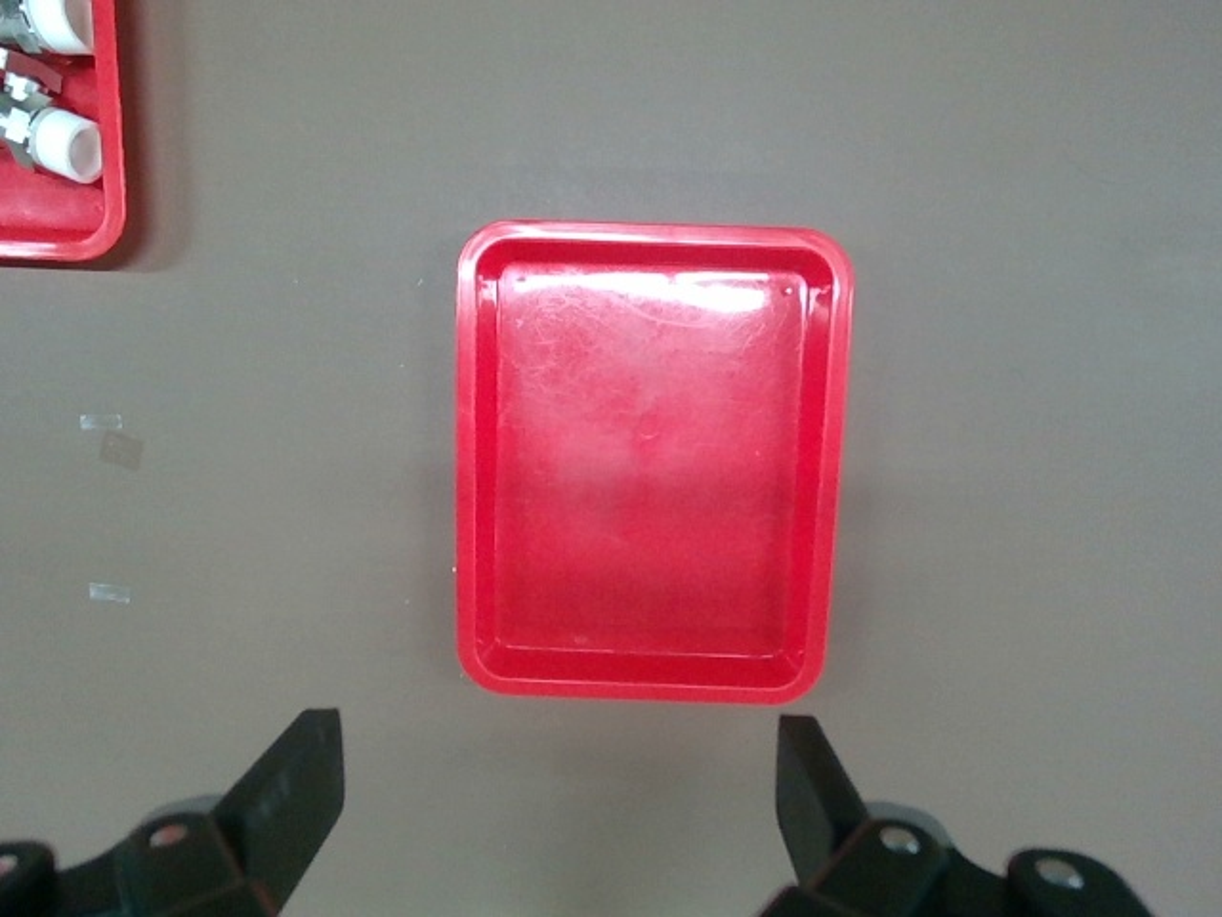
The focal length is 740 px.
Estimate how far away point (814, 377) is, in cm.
51.3
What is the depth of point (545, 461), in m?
0.539
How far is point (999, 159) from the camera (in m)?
0.503
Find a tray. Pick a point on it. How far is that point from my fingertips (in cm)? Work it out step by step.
Where the fingertips would meet: at (567, 730), depth: about 16.4 cm
Tray: at (655, 371), depth: about 52.7 cm
Ahead = object depth - fingertip depth = 52.7 - 16.4 = 36.3 cm
Right of the fingertips: about 3.9 cm
Down from the fingertips: about -12.4 cm
Total distance = sqrt(ahead^2 + right^2 + down^2) = sqrt(36.3^2 + 3.9^2 + (-12.4)^2) = 38.6 cm
